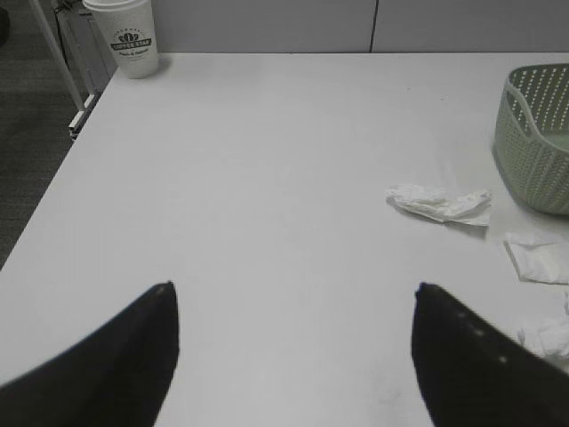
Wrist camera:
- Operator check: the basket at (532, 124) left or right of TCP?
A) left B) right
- B
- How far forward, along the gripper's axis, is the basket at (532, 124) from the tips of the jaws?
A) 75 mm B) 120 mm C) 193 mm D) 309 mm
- D
